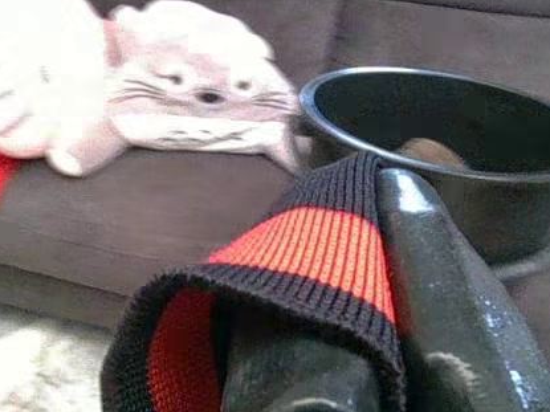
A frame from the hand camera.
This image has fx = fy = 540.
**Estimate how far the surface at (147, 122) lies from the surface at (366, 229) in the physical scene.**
About 37 inches.

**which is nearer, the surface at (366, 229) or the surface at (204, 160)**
That's the surface at (366, 229).

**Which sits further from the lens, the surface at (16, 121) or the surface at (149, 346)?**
The surface at (16, 121) is more distant.

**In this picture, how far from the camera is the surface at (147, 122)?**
Its depth is about 38 inches.

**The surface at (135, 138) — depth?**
38 inches, roughly.

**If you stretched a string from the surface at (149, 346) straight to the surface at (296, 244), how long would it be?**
The distance is about 1 inch.

